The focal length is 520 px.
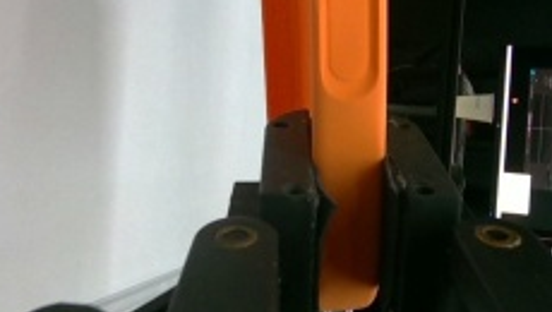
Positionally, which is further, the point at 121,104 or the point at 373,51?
the point at 121,104

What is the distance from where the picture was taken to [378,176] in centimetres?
8.5

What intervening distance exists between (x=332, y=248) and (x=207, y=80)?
213mm

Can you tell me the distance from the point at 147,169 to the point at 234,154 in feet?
0.30

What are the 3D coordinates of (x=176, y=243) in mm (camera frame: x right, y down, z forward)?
(-51, 45, 273)

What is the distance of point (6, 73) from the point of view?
0.17 metres

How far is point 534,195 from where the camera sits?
1.54 meters

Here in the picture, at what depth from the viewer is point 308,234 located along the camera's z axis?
0.255 feet

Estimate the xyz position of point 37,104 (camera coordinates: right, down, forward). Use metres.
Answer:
(-0.081, -0.018, 0.179)

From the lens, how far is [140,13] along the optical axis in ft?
0.74

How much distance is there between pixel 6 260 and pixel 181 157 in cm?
10.9

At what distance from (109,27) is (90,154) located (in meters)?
0.05

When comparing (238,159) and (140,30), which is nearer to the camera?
(140,30)

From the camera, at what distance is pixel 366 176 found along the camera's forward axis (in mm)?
85

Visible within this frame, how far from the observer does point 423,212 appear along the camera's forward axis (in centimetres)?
7.6

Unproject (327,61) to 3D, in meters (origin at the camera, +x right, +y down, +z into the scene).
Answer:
(0.008, -0.015, 0.081)

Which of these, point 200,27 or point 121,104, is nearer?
point 121,104

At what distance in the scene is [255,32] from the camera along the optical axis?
34.0 centimetres

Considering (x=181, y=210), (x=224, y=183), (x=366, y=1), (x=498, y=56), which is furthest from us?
(x=498, y=56)

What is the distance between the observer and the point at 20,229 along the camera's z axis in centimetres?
17.9

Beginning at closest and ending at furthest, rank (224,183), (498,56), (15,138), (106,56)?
(15,138)
(106,56)
(224,183)
(498,56)

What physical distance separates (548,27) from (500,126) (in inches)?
15.26

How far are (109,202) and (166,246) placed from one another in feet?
0.18
